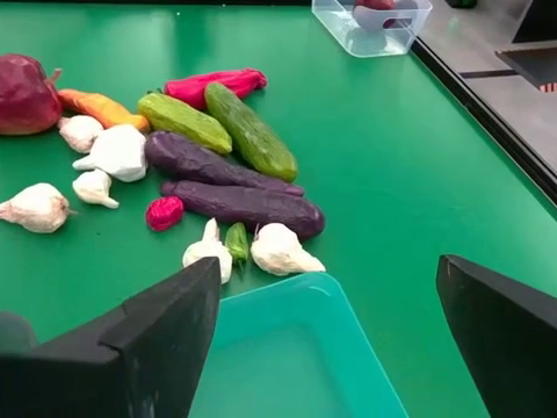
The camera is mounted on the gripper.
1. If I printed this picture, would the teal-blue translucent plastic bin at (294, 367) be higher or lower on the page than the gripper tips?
The teal-blue translucent plastic bin at (294, 367) is lower in the picture.
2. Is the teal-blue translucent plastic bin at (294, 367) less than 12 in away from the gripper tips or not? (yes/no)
Yes.
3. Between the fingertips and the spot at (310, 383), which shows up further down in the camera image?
In the camera image, the spot at (310, 383) appears further down.
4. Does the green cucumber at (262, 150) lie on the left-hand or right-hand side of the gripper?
The green cucumber at (262, 150)? left.
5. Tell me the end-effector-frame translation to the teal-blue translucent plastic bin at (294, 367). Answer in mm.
Move the gripper 15 mm left, 163 mm down and 137 mm forward.
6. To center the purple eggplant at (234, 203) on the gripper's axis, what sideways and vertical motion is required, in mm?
The sideways and vertical offset from the gripper's axis to the purple eggplant at (234, 203) is 72 mm left and 63 mm down.
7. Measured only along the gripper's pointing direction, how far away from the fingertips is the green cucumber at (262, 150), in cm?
Something like 29.8 cm.
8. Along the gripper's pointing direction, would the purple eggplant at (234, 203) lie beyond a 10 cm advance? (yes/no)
Yes.
